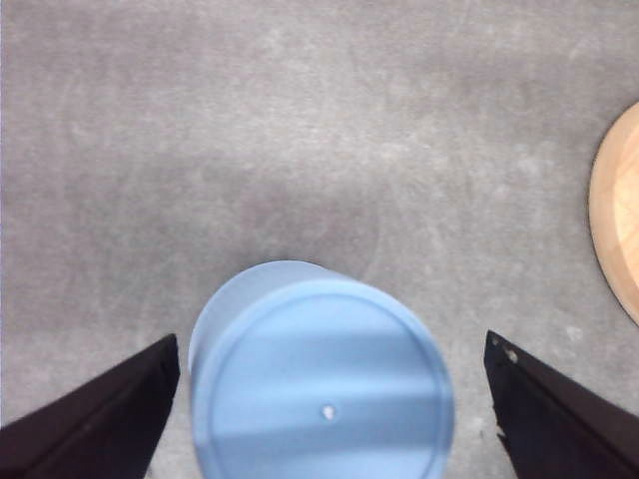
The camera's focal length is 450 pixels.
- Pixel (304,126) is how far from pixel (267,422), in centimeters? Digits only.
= 15.9
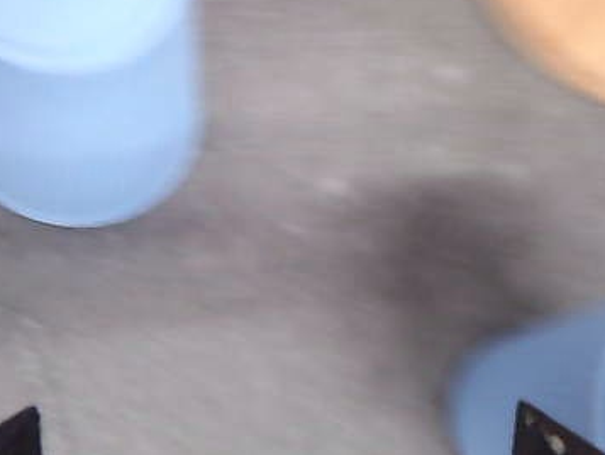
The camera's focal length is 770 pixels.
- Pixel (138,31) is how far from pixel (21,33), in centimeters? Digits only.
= 2.3
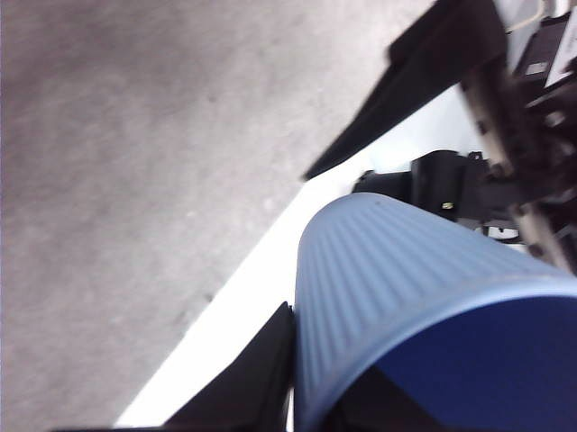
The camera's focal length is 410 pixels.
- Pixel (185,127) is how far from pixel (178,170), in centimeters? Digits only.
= 3.5
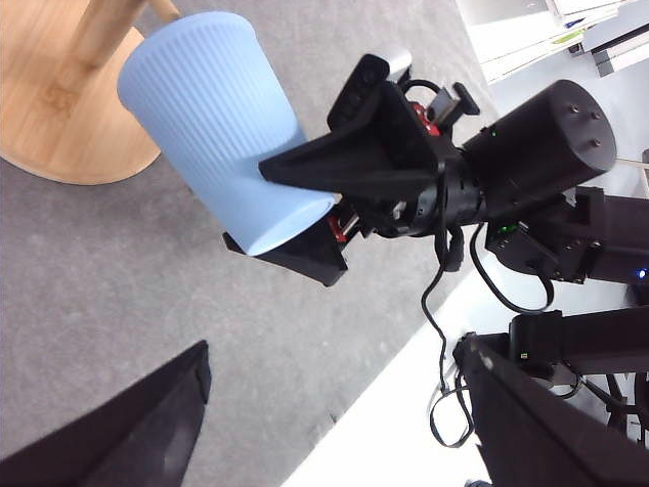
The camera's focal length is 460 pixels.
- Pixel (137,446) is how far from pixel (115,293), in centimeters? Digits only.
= 28.5
